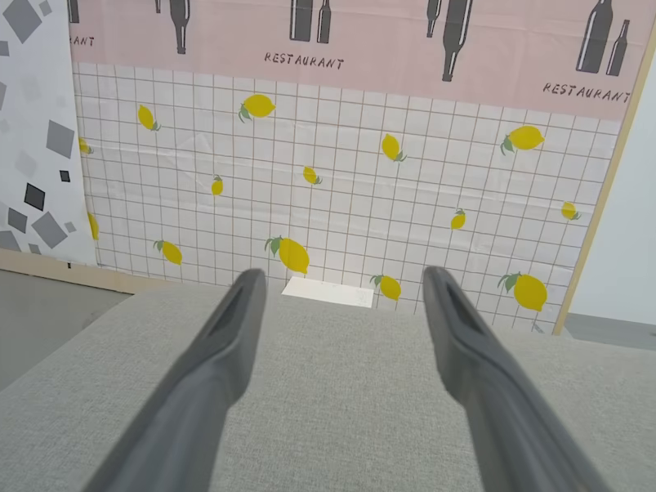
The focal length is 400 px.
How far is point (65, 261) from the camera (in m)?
1.16
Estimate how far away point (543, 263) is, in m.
0.94
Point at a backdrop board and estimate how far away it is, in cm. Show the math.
Position in the image: (352, 124)
Edge pixels: (82, 152), (617, 152)
Size in the image = 617 - 82 = 535 px
Physical size ≈ 126.6 cm
Distance from the camera = focal length * physical size / size in the image = 400 * 126.6 / 535 = 94.7 cm
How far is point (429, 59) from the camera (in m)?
0.83
